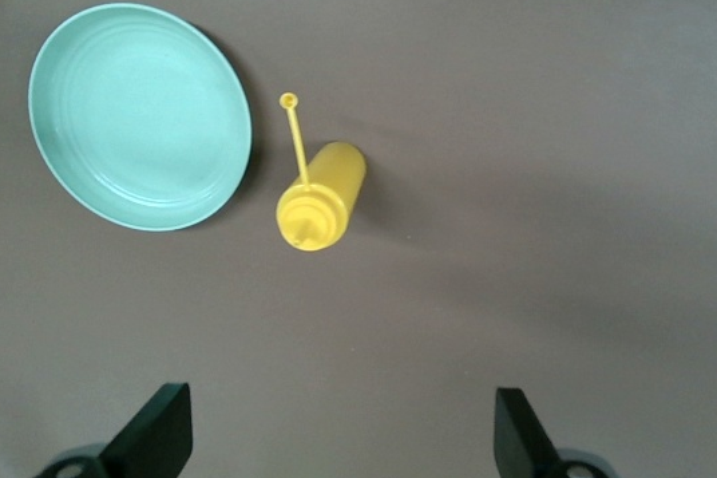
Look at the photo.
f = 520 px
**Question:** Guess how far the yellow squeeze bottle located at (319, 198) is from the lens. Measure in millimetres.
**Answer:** 334 mm.

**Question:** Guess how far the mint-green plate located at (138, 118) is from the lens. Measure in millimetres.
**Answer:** 470 mm.

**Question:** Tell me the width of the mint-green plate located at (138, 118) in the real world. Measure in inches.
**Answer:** 7.8 in.

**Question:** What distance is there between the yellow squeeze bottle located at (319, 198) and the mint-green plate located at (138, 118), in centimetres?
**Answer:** 24.0 cm.

